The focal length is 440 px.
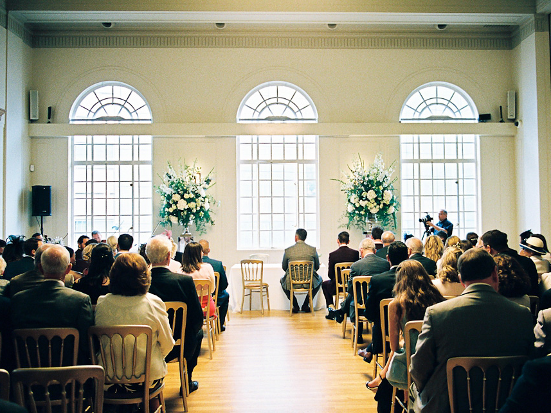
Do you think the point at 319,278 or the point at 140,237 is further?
the point at 140,237

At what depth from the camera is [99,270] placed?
343 cm

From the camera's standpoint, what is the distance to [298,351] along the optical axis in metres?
5.22

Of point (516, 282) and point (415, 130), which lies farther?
point (415, 130)

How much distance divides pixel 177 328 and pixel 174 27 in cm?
762

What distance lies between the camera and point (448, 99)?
10065 millimetres

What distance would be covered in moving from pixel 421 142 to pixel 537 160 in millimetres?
2353

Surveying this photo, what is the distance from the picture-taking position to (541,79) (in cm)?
879

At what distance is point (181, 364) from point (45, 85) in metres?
8.12

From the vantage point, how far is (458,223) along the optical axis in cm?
997

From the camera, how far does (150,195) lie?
31.9 ft

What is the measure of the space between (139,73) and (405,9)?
5.61m

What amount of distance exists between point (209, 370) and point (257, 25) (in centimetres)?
730

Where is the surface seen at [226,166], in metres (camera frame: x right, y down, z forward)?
(-1.05, -0.86, 9.54)

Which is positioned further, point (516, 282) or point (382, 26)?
point (382, 26)

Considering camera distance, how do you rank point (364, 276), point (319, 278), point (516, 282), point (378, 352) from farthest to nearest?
point (319, 278)
point (364, 276)
point (378, 352)
point (516, 282)

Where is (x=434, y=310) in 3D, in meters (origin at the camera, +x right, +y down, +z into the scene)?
(0.79, 0.52, 2.19)

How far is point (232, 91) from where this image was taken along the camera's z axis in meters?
9.57

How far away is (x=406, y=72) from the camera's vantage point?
9723mm

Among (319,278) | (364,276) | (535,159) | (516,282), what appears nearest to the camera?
(516,282)

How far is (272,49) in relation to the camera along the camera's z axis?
960 cm

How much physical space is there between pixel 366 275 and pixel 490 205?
6.03 meters

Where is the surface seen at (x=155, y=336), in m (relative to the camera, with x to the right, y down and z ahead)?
(-0.77, 0.83, 2.84)
